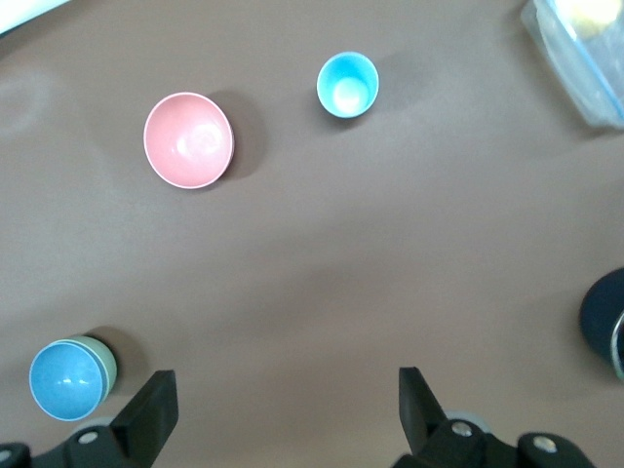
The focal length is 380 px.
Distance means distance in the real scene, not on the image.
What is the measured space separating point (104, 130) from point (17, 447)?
1.998ft

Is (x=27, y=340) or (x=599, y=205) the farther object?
(x=27, y=340)

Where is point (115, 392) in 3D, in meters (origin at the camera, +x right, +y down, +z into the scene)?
(-0.372, 0.294, 0.699)

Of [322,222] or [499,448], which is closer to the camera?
[499,448]

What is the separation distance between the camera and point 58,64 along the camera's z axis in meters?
0.59

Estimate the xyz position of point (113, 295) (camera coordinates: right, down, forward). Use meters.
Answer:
(-0.353, 0.106, 0.660)

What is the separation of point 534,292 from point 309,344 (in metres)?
0.35

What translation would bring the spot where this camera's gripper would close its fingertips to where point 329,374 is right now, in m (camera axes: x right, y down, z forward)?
(0.035, 0.172, 0.463)

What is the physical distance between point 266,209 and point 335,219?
10.9 cm

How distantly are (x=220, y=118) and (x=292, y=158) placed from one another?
11.6 centimetres

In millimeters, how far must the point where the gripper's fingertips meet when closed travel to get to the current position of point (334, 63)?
428

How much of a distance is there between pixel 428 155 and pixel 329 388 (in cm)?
40.7

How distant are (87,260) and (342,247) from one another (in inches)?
17.58

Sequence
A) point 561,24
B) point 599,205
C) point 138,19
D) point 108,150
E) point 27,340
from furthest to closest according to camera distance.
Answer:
1. point 27,340
2. point 108,150
3. point 138,19
4. point 599,205
5. point 561,24

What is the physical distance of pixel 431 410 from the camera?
0.377 ft

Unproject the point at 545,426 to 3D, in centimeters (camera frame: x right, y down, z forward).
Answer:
(36.5, 30.2, 59.0)

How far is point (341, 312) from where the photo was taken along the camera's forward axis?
60.2 cm

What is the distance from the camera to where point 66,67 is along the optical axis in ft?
1.94

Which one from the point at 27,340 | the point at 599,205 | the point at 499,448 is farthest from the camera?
the point at 27,340

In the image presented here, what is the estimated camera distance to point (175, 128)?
56.0cm

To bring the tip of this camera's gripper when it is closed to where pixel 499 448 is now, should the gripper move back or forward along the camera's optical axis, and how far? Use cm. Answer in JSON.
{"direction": "back", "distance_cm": 6.1}

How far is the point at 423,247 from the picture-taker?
56.4 centimetres

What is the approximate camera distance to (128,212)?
24.59 inches

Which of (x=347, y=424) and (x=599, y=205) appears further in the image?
(x=347, y=424)

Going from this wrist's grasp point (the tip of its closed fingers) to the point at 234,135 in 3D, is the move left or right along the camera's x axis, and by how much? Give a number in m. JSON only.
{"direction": "left", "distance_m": 0.111}

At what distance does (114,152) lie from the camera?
1.994ft

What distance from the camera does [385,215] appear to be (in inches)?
22.20
